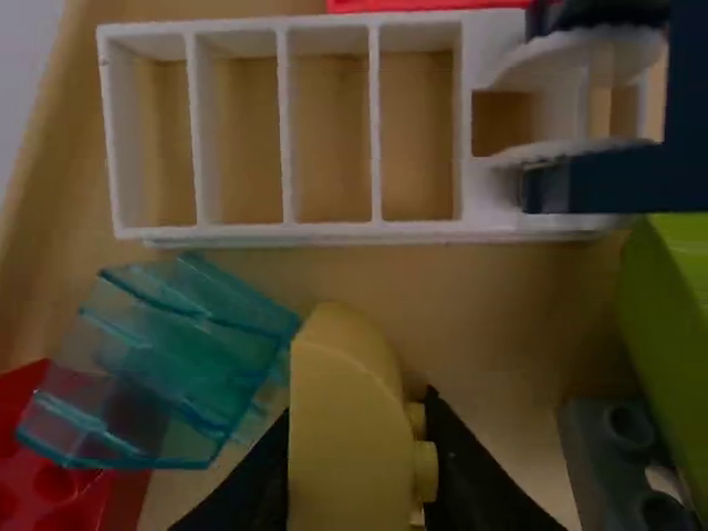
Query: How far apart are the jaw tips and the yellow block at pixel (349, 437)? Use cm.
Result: 2.7 centimetres
